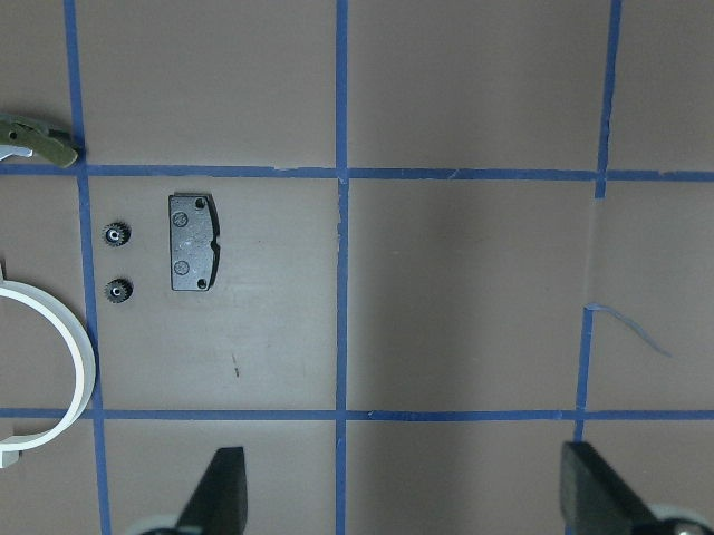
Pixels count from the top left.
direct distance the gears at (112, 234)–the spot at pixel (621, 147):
47.9 centimeters
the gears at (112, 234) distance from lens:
47.6 centimeters
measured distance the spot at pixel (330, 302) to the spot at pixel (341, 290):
1.6 centimeters
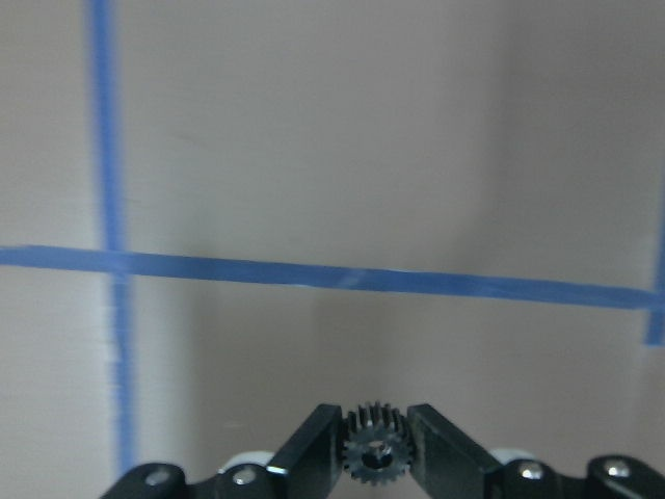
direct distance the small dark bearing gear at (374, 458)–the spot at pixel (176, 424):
13.3 centimeters
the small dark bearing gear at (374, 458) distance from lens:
14.5 centimeters
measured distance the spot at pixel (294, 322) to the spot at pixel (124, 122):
11.8 centimeters
